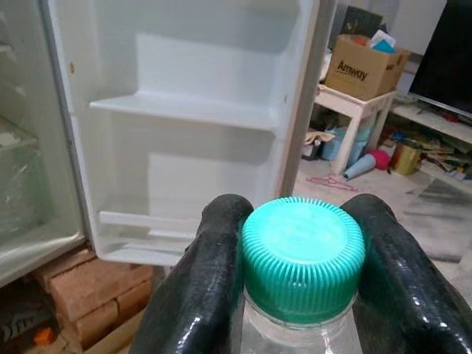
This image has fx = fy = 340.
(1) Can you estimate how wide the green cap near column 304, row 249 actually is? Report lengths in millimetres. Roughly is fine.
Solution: 27 mm
